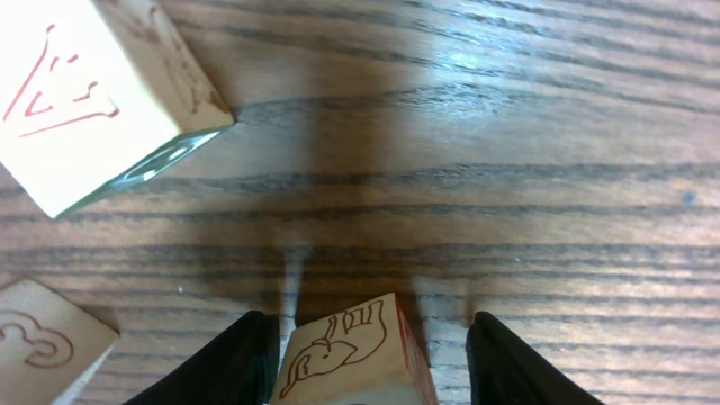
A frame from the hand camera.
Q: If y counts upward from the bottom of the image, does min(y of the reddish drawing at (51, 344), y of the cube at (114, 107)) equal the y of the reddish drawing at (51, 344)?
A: yes
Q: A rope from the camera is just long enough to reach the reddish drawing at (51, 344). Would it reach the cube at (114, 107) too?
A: yes
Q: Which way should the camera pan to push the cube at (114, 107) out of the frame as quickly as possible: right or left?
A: right
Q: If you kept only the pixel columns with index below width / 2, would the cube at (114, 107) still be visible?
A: yes
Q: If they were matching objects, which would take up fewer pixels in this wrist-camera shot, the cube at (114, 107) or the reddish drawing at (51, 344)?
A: the reddish drawing
